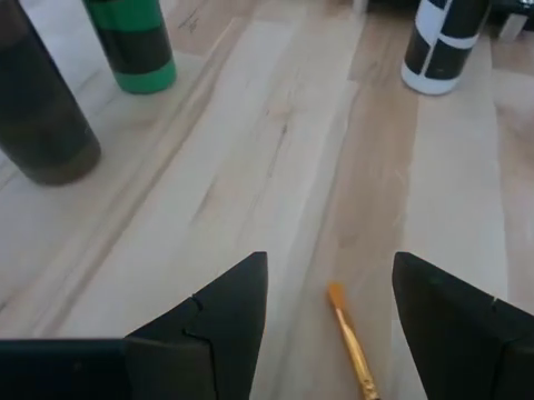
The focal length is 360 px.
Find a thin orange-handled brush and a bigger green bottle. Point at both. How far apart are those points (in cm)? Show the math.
Thin orange-handled brush: at (336, 290), depth ≈ 13.7 cm
Bigger green bottle: at (128, 21), depth ≈ 16.7 cm
Difference across the image ≈ 15.1 cm
Depth difference = 16.7 - 13.7 = 3.0 cm
Distance = √(difference across the image² + depth difference²) = √(15.1² + 3.0²) = 15.4 cm
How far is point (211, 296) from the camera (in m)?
0.073
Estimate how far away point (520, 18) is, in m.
0.236
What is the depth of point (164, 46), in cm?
18.7
